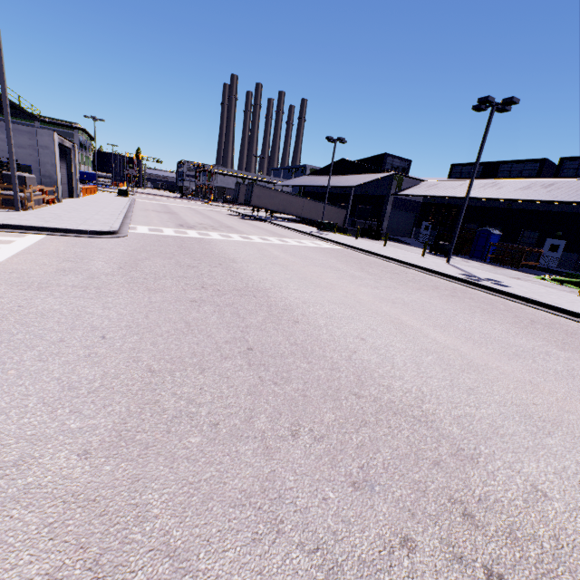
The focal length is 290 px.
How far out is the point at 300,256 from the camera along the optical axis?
15.8 m

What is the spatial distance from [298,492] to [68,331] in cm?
458

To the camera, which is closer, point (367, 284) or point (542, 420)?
point (542, 420)

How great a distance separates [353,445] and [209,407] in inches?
71.2

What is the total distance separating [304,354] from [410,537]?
3066 mm

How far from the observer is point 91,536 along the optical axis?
2.17 m

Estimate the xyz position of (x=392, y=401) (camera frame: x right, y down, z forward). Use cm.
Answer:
(154, 166, 433)

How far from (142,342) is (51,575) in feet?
10.8

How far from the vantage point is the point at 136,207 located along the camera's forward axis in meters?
31.5

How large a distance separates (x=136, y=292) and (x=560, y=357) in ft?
34.0

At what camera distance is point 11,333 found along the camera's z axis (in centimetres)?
462

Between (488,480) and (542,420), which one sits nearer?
(488,480)

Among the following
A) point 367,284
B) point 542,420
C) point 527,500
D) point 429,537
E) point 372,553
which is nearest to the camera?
point 372,553

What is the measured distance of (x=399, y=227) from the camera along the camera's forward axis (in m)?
39.6

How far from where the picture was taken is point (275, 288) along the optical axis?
29.9 feet

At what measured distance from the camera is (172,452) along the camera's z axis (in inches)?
116

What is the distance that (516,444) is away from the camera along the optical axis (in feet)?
12.5

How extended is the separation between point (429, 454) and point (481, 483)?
0.54 metres

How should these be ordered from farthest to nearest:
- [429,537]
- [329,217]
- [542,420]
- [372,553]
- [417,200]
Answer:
1. [329,217]
2. [417,200]
3. [542,420]
4. [429,537]
5. [372,553]

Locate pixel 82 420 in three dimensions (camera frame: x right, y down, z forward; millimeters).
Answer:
(-2282, 1427, 3182)

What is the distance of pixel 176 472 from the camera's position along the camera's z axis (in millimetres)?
2750

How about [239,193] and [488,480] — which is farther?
[239,193]

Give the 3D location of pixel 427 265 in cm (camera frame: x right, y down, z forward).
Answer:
(817, -143, 1725)
